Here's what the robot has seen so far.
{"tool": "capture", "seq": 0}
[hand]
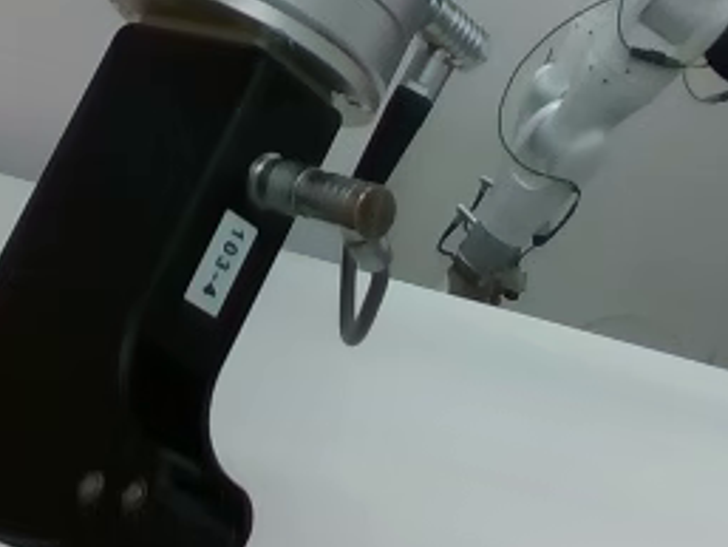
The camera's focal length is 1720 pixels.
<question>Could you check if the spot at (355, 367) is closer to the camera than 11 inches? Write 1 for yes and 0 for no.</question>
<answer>0</answer>
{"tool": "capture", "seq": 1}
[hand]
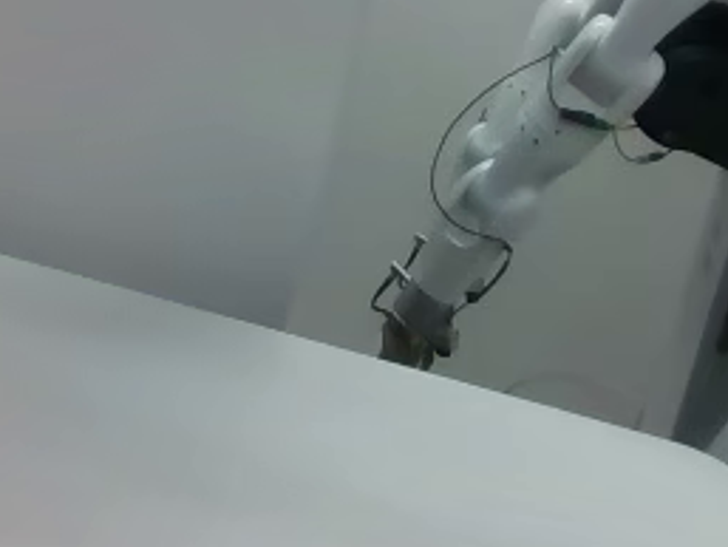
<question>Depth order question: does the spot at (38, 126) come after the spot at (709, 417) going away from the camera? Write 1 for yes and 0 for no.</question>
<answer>0</answer>
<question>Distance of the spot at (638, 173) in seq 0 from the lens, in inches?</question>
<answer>It's roughly 101.2 inches from the lens.</answer>
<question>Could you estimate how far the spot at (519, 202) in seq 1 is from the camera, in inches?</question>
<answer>Approximately 76.7 inches.</answer>
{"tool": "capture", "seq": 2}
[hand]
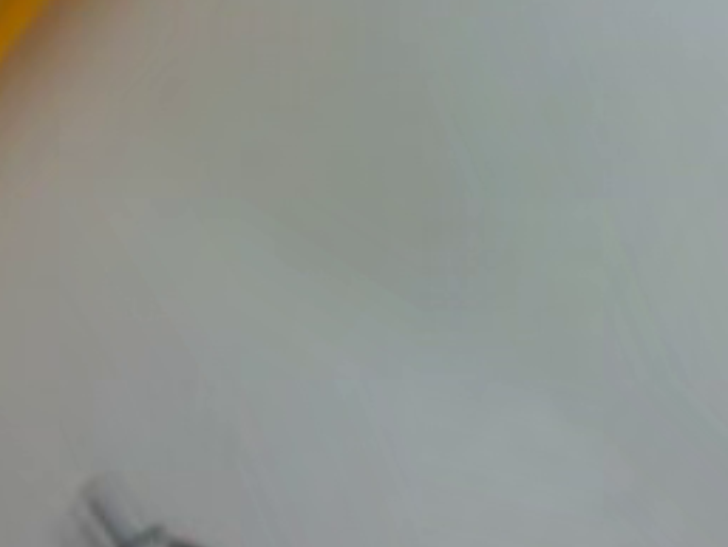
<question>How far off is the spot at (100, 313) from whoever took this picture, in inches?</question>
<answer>Roughly 11.1 inches from the viewpoint.</answer>
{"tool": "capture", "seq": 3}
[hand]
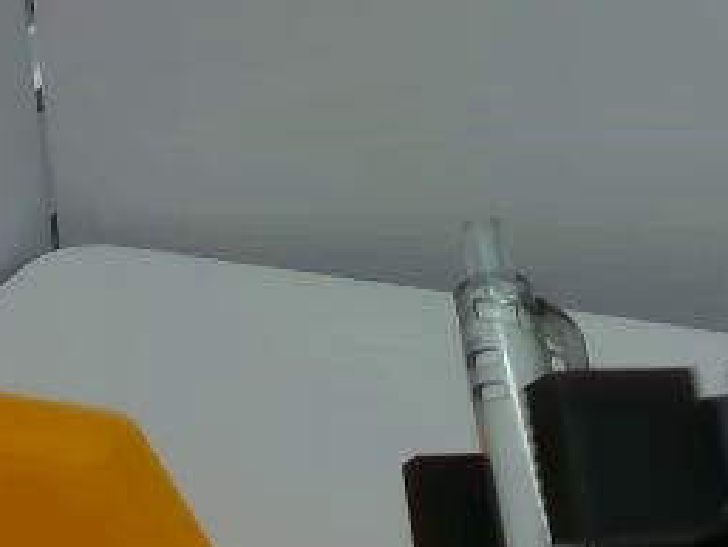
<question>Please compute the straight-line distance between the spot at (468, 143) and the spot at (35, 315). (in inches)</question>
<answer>roughly 7.2 inches</answer>
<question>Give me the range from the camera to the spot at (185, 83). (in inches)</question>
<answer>Its depth is about 27.4 inches.</answer>
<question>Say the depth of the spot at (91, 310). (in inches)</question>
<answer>26.4 inches from the camera.</answer>
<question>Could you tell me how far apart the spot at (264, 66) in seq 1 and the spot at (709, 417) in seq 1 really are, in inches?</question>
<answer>roughly 53.5 inches</answer>
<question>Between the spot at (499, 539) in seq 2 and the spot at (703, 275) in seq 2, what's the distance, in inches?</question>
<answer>They're about 2.7 inches apart.</answer>
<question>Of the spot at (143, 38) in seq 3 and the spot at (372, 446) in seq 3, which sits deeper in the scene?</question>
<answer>The spot at (143, 38) in seq 3 is farther.</answer>
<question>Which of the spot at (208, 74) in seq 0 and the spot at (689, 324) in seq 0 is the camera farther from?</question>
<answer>The spot at (689, 324) in seq 0 lies farther out.</answer>
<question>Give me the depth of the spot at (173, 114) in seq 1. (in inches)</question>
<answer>31.8 inches from the camera.</answer>
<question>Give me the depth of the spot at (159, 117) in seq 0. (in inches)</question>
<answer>12.0 inches.</answer>
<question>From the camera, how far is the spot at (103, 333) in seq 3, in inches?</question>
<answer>Approximately 25.7 inches.</answer>
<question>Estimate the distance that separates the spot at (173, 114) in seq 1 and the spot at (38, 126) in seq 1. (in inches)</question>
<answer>About 2.6 inches, straight-line.</answer>
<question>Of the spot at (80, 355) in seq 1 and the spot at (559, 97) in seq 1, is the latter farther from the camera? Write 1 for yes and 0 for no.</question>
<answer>1</answer>
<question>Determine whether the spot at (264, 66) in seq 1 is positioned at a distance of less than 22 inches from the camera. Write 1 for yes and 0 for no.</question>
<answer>0</answer>
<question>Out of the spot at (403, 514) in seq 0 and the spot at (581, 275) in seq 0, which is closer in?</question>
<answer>The spot at (403, 514) in seq 0, I think.</answer>
